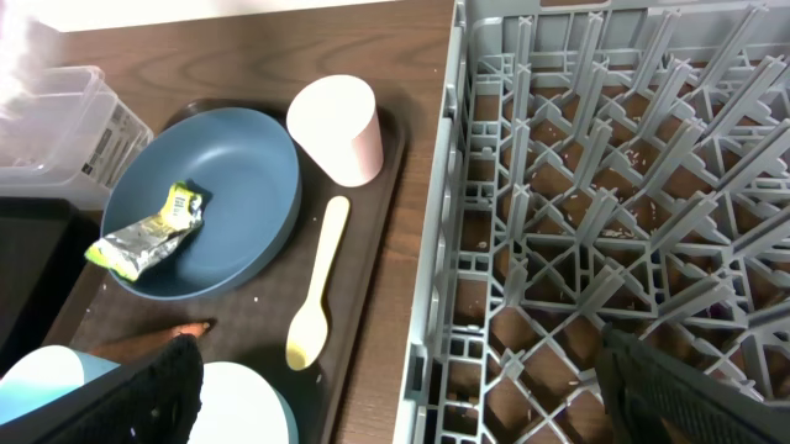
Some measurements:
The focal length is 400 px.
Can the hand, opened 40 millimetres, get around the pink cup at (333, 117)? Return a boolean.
False
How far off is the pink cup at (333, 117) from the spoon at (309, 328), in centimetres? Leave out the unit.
18.1
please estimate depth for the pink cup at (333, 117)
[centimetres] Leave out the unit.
34.7
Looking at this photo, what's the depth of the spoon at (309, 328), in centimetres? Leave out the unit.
33.5
